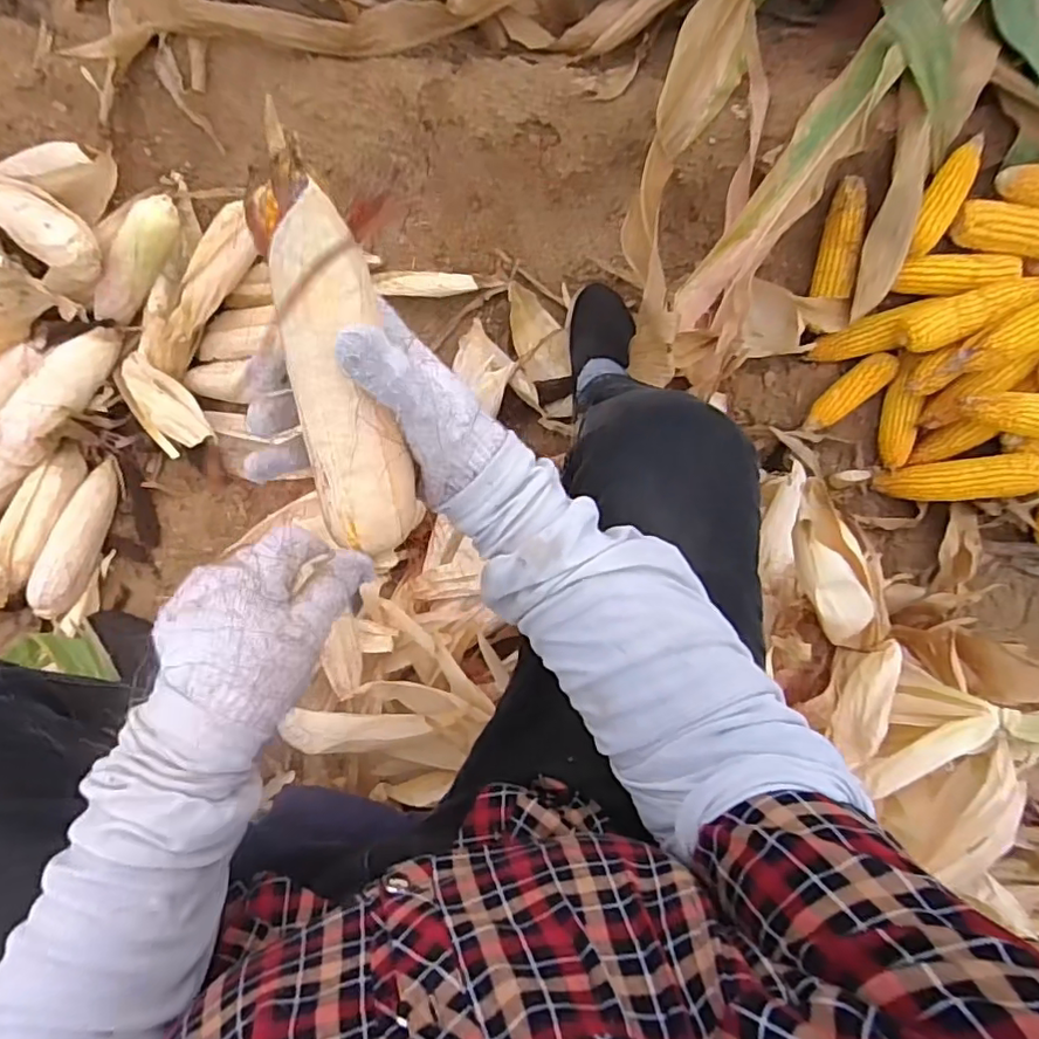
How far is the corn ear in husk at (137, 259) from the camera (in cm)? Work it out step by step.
Edge pixels: (170, 195), (98, 320)
True span ≈ 17.9 cm
Span in the image = √((170 - 98)² + (320 - 195)²) = 144 px
Focal length ≈ 670 px
Distance from the camera = focal length · true span / span in the image = 670 · 17.9 / 144 = 83.3 cm
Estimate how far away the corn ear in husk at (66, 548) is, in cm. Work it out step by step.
Edge pixels: (114, 460), (35, 615)
True span ≈ 22.2 cm
Span in the image = √((114 - 35)² + (615 - 460)²) = 174 px
Distance from the camera = focal length · true span / span in the image = 670 · 22.2 / 174 = 85.5 cm
